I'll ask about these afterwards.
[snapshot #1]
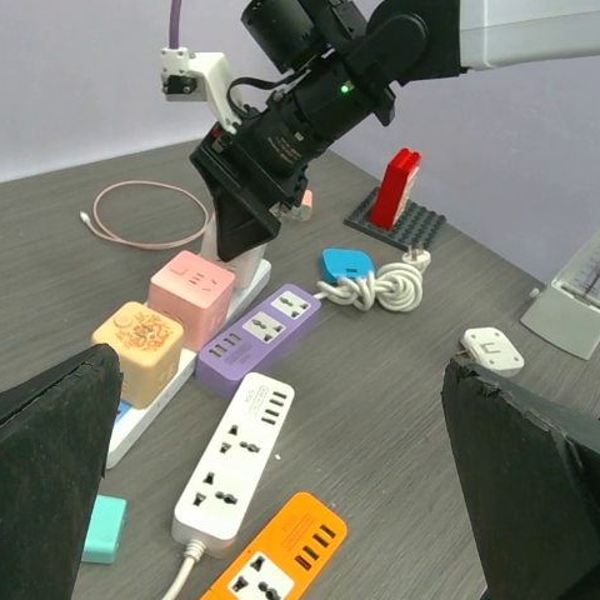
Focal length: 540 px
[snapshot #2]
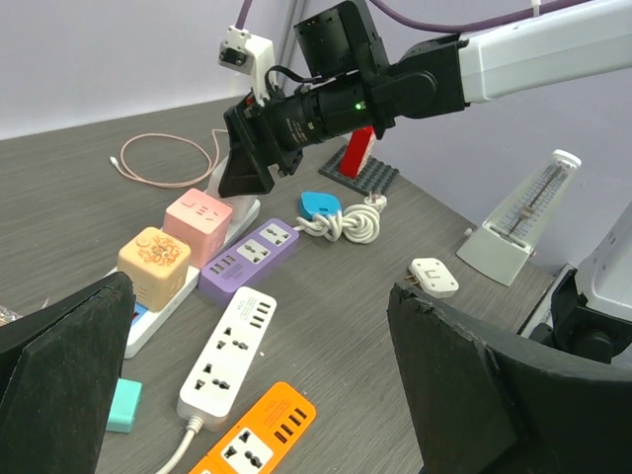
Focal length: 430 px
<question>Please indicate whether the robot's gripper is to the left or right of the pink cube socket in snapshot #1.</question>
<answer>Right.</answer>
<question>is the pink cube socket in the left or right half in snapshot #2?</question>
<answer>Left.</answer>
